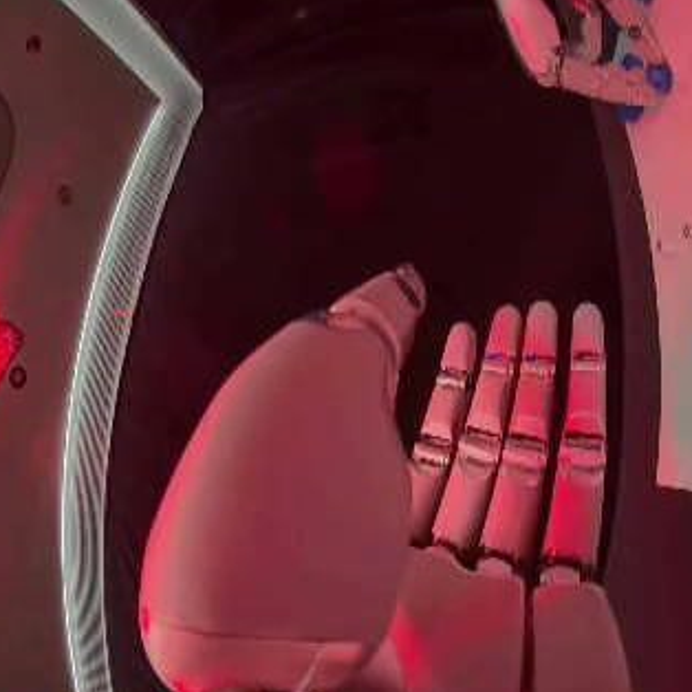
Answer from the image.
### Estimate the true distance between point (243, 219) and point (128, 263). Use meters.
I'd say 0.80 m.

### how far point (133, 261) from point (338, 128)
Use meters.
1.18 m or so.

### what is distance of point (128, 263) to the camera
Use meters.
Somewhere near 1.32 m.

